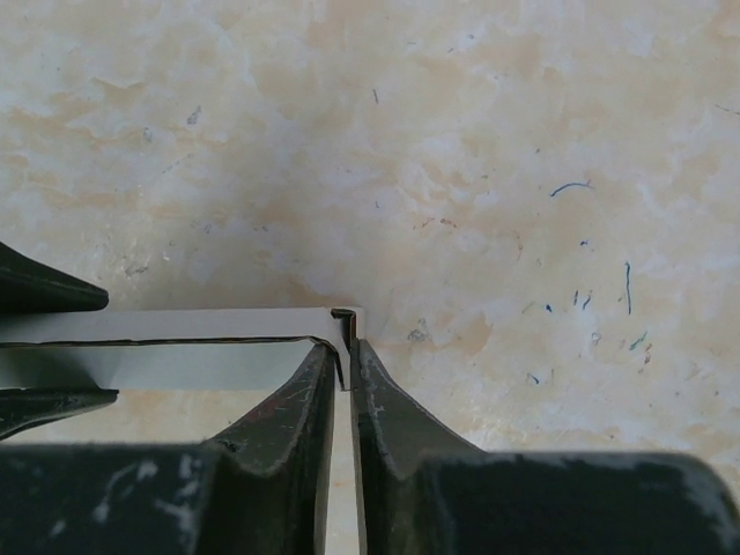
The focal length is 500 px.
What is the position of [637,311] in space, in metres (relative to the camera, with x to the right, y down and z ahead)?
(0.126, 0.016, 0.238)

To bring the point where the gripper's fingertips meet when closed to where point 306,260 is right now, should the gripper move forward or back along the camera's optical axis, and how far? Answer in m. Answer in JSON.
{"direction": "forward", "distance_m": 0.093}

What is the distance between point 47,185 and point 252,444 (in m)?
0.236

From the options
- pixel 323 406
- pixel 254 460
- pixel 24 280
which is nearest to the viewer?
pixel 254 460

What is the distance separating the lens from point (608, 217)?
0.241 m

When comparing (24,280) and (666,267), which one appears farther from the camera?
(666,267)

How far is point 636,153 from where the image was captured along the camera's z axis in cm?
24.4

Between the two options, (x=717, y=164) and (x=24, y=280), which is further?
(x=717, y=164)

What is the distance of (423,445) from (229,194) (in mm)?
197

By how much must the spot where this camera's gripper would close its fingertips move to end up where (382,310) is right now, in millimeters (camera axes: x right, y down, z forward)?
(14, -6, 90)

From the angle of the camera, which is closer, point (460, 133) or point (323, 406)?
point (323, 406)

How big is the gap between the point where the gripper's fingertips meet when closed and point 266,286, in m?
0.103

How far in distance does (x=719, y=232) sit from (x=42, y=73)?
345 millimetres

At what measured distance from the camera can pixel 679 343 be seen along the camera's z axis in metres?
0.236

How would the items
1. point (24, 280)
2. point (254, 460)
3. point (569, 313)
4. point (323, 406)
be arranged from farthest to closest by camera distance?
point (569, 313) > point (24, 280) > point (323, 406) > point (254, 460)

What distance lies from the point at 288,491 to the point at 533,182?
0.746 ft

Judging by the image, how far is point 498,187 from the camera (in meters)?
0.243

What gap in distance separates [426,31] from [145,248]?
17.6cm

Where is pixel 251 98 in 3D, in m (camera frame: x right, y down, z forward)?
(-0.059, -0.089, 0.248)

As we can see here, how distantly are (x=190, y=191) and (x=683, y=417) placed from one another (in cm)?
25.8

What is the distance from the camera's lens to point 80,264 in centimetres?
24.3

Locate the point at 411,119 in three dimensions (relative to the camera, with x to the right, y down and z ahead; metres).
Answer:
(0.020, -0.077, 0.246)

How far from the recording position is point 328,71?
249 mm

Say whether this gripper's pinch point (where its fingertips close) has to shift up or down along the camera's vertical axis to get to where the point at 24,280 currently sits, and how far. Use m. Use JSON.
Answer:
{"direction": "up", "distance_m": 0.021}

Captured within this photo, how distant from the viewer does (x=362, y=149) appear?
0.245 meters

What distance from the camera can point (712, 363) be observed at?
23.5 centimetres

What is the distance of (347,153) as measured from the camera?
245 mm
